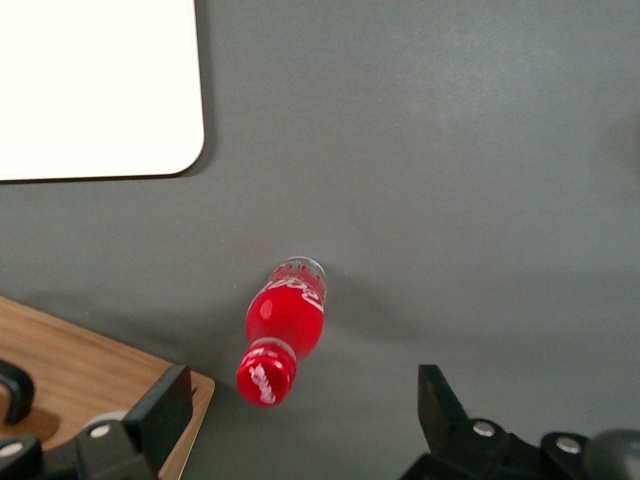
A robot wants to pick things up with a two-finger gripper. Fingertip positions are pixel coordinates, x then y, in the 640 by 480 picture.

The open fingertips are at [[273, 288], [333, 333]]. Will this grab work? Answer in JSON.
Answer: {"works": false, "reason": "misses"}

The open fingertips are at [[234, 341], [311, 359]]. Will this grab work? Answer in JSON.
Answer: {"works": true}

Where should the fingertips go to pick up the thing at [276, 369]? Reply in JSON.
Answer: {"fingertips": [[228, 342], [314, 368]]}

